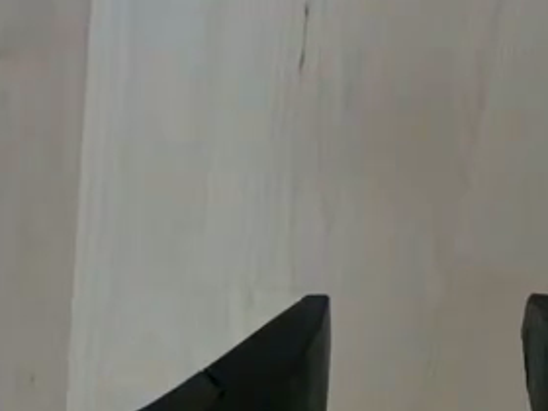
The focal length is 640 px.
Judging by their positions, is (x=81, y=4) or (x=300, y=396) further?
(x=81, y=4)

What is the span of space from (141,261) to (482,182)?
131 millimetres

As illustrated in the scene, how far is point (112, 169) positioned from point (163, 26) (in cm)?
5.5

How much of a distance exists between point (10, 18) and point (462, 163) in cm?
16.6

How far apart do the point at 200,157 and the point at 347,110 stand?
56mm

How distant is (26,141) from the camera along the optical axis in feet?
0.805

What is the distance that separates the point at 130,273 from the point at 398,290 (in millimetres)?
102

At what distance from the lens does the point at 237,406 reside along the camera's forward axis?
0.225ft

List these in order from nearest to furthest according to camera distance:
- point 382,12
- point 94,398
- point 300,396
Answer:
point 300,396 → point 382,12 → point 94,398

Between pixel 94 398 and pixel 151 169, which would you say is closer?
pixel 151 169

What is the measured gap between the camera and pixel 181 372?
0.845 feet

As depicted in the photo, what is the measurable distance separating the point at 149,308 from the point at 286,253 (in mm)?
58

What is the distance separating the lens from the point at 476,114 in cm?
21.8

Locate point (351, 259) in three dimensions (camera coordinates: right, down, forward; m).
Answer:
(0.030, 0.020, 0.237)

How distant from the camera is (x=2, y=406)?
273 millimetres

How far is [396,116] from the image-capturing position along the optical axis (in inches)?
8.77

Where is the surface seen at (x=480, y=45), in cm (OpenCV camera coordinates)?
(7.2, -5.5, 21.3)

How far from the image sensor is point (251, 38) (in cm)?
22.5

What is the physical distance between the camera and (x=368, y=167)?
8.99 inches

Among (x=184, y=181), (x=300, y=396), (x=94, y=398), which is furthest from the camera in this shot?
(x=94, y=398)

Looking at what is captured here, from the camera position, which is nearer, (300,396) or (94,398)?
(300,396)

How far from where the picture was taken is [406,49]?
217 mm

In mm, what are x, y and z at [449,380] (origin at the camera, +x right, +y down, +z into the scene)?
(69, 69, 242)
